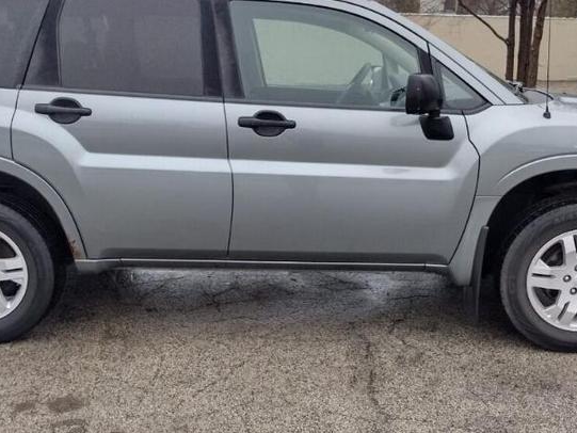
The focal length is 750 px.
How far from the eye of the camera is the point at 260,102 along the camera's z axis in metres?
3.83

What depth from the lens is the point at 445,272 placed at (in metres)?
3.99

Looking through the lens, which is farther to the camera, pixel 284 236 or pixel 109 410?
pixel 284 236

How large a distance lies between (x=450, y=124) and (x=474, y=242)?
62cm

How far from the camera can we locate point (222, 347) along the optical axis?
157 inches

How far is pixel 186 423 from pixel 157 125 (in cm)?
149

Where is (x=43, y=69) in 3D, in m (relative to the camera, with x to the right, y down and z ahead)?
(-1.27, -0.76, 3.84)

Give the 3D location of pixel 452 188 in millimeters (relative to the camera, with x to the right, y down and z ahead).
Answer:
(829, -143, 3818)

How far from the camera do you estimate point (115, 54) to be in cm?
387

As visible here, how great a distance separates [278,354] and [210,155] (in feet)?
3.58

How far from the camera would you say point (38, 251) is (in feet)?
12.7

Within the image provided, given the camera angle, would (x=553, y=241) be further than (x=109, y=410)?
Yes

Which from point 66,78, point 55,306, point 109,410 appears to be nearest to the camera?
point 109,410

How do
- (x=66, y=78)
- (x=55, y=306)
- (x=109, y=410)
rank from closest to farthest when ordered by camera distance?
1. (x=109, y=410)
2. (x=66, y=78)
3. (x=55, y=306)

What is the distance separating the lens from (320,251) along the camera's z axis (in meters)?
3.94

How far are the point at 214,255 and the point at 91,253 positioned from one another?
0.65m

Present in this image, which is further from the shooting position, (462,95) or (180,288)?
(180,288)

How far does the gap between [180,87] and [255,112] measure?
16.3 inches

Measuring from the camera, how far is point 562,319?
3904mm

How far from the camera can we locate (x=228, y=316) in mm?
4481

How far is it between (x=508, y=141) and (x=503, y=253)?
1.96 feet

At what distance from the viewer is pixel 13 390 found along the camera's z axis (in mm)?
3444

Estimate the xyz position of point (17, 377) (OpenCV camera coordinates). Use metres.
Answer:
(-1.31, 0.78, 3.60)
